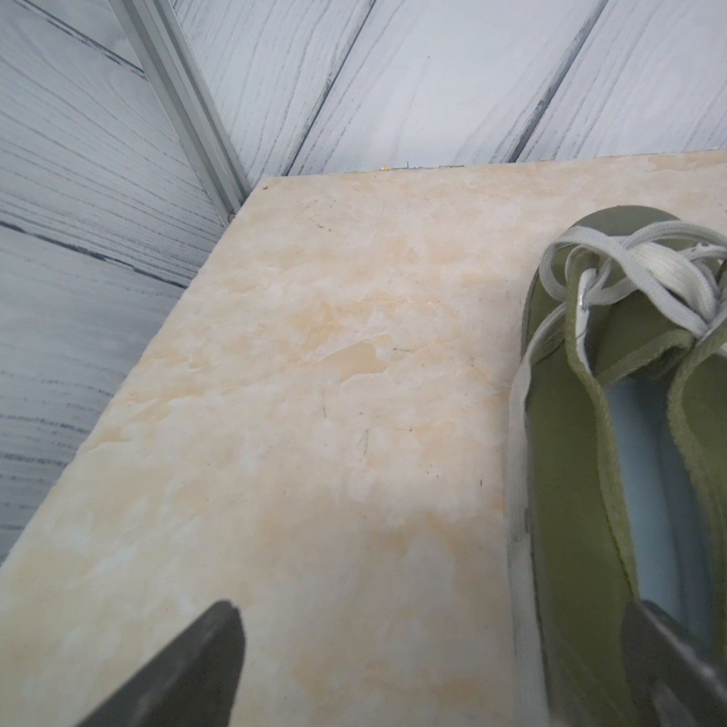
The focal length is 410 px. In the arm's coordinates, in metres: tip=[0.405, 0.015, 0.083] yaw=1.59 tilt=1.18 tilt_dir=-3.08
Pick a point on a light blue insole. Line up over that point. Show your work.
Light blue insole: at (670, 543)
Where the gripper would land: (439, 666)
Offset right in the image ≈ 0.080 m
Offset up in the image ≈ 0.026 m
Image right, in the arm's axes = (cos(yaw), sin(yaw)) = (cos(1.59), sin(1.59)) = (-0.019, 1.000)
Image up, in the arm's axes = (-sin(yaw), cos(yaw)) = (-1.000, -0.019)
Move = offset right × image right + offset up × image up = 0.080 × (-0.019, 1.000) + 0.026 × (-1.000, -0.019) = (-0.028, 0.080) m
Goal = tip + move = (0.405, 0.015) + (-0.028, 0.080) = (0.377, 0.095) m
Distance to move = √((-0.028)² + 0.080²) = 0.085 m
Lined up before moving (within 0.02 m)? 0.085 ≥ 0.02, so no
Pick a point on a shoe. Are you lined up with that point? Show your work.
Shoe: at (646, 508)
Where the gripper would land: (439, 666)
Offset right in the image ≈ 0.075 m
Offset up in the image ≈ 0.038 m
Image right, in the arm's axes = (cos(yaw), sin(yaw)) = (cos(1.59), sin(1.59)) = (-0.019, 1.000)
Image up, in the arm's axes = (-sin(yaw), cos(yaw)) = (-1.000, -0.019)
Move = offset right × image right + offset up × image up = 0.075 × (-0.019, 1.000) + 0.038 × (-1.000, -0.019) = (-0.039, 0.074) m
Goal = tip + move = (0.405, 0.015) + (-0.039, 0.074) = (0.366, 0.089) m
Distance to move = √((-0.039)² + 0.074²) = 0.084 m
Lined up (within 0.02 m)? 0.084 ≥ 0.02, so no
